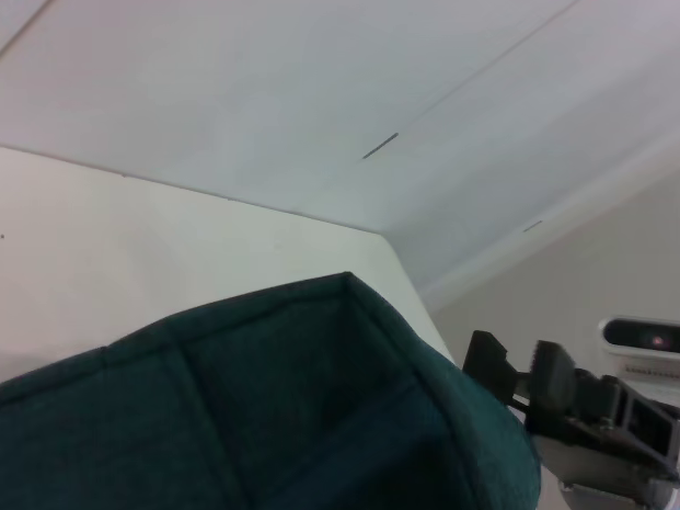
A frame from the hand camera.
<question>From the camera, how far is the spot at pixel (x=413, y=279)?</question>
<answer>1212mm</answer>
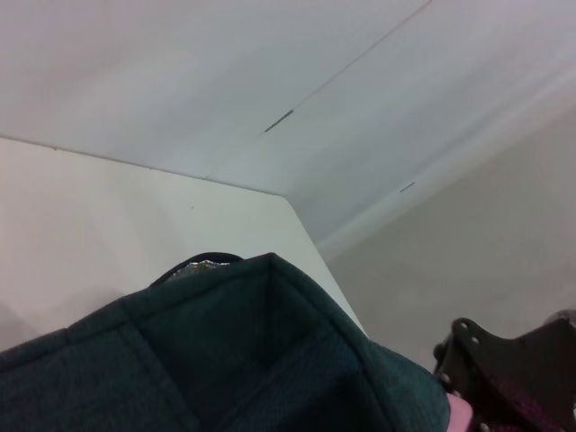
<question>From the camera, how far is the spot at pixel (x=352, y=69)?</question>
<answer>602mm</answer>
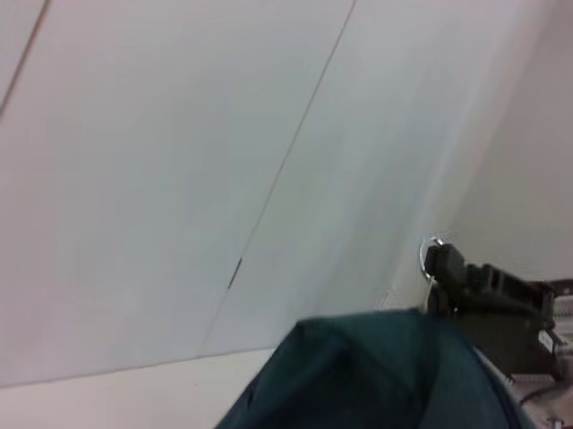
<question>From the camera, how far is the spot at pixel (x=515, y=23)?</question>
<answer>1185mm</answer>
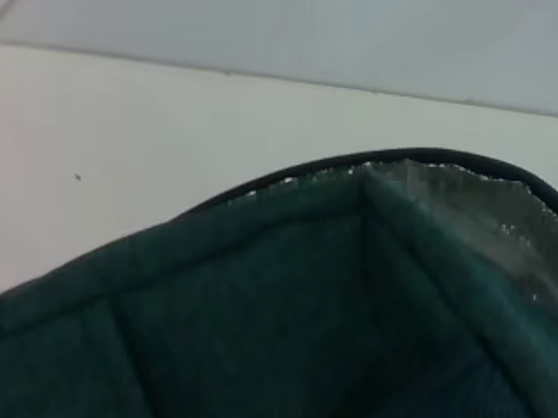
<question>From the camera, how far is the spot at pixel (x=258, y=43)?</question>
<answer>534mm</answer>
